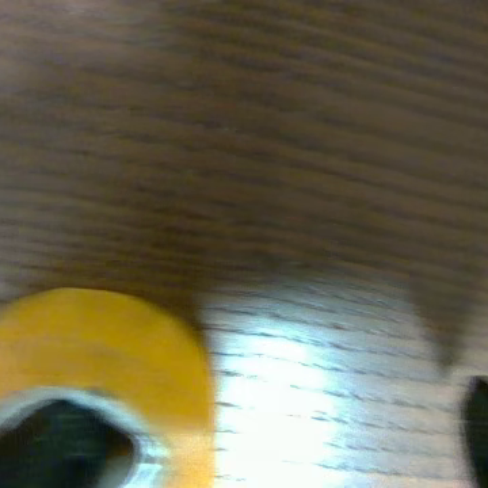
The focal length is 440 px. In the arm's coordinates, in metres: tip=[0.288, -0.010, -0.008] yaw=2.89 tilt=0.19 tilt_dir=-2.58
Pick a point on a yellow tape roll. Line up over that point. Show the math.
Yellow tape roll: pixel (72, 338)
Where the gripper would land: (275, 385)
Gap right in the picture ≈ -0.037 m
Gap up in the picture ≈ 0.023 m
Picture right, in the arm's axes = (cos(yaw), sin(yaw)) = (cos(2.89), sin(2.89)) = (-0.969, 0.249)
Picture up, in the arm's axes = (-sin(yaw), cos(yaw)) = (-0.249, -0.969)
Move = gap right × picture right + gap up × picture up = -0.037 × (-0.969, 0.249) + 0.023 × (-0.249, -0.969) = (0.030, -0.032) m
Goal = tip + move = (0.288, -0.010) + (0.030, -0.032) = (0.318, -0.042) m
Distance to move = √(0.030² + (-0.032)²) = 0.044 m
Lined up to begin with (within 0.02 m)? 0.044 ≥ 0.02, so no
